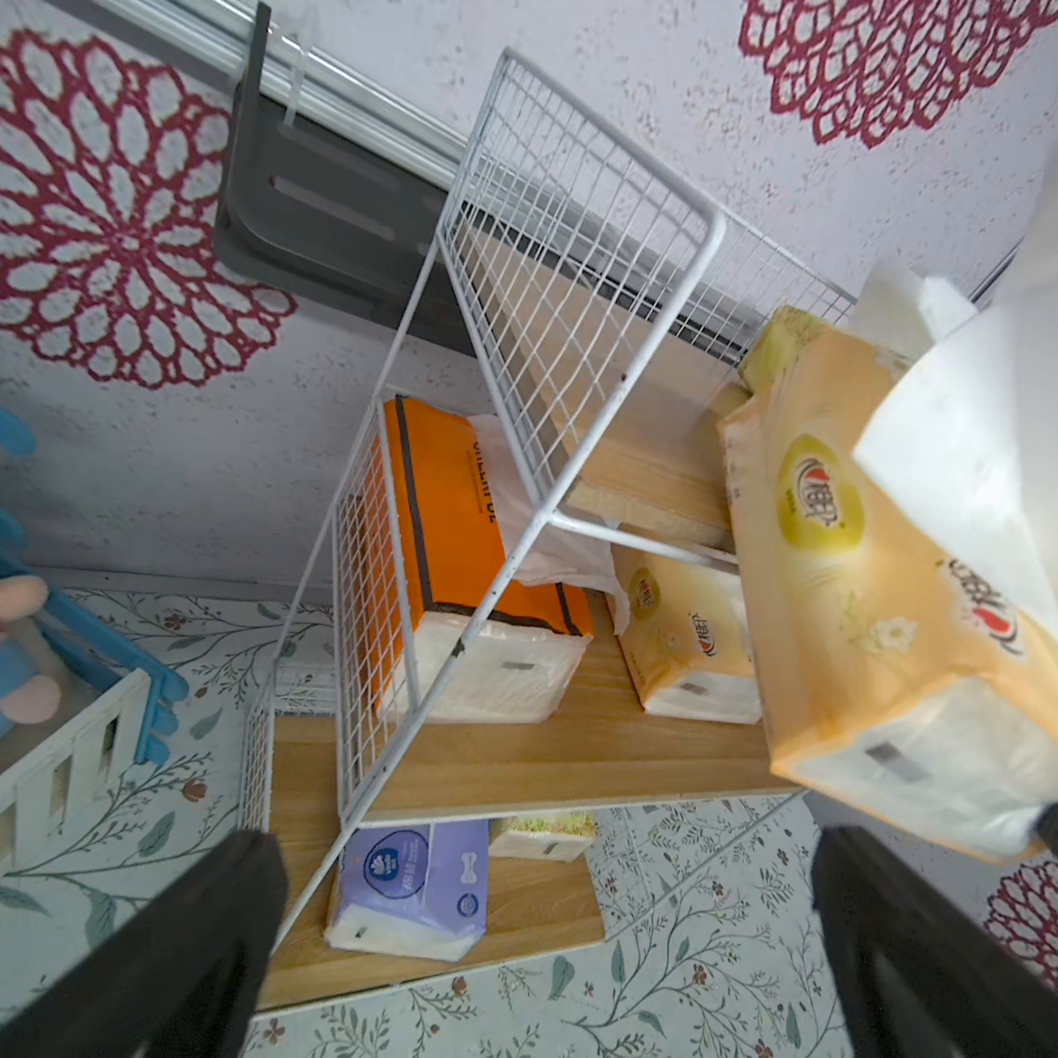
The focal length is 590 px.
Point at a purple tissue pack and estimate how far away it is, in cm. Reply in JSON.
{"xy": [407, 905], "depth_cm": 39.7}
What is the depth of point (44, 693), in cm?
34.5
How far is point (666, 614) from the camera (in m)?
0.363
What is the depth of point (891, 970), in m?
0.075
